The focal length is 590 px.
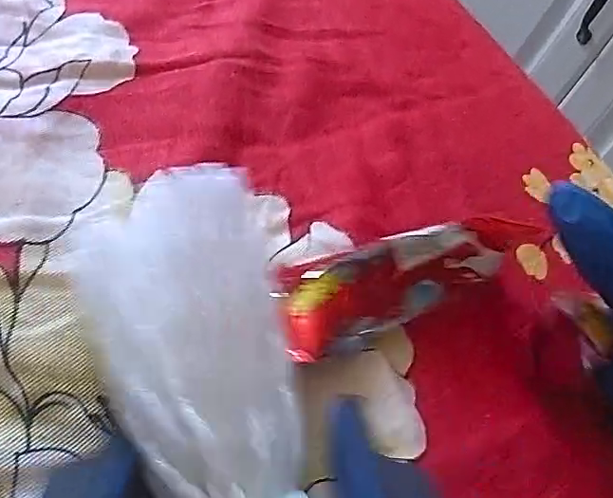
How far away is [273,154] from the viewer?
18.9 cm

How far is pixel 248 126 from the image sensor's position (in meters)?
0.192

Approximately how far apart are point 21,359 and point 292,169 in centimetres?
10.7

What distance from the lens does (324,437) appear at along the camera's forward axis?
13.3cm

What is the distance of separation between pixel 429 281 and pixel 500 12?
2.427 ft

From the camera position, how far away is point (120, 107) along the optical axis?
0.563ft

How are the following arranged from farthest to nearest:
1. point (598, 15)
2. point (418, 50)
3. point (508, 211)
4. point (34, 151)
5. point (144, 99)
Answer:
point (598, 15) > point (418, 50) > point (508, 211) > point (144, 99) > point (34, 151)

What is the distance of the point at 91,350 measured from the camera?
0.121 m

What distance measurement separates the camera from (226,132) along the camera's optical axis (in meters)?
0.184

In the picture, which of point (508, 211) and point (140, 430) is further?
point (508, 211)

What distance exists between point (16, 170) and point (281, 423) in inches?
3.82

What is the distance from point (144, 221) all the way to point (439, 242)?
0.291 feet

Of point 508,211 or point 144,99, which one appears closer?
point 144,99

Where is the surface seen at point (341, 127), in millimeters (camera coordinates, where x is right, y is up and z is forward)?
(13, 45, 215)

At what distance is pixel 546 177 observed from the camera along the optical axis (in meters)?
0.261

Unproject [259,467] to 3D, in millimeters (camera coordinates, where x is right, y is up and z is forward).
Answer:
(-8, -39, 99)

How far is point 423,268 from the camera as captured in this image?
16.2 cm

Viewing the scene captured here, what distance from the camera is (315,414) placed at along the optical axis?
136 millimetres

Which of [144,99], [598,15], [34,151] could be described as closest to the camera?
[34,151]

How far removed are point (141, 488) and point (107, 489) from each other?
0.053ft

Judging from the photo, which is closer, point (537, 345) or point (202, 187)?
point (202, 187)

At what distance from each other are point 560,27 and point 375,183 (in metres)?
0.648

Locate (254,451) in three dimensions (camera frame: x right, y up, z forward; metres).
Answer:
(-0.009, -0.036, 0.100)
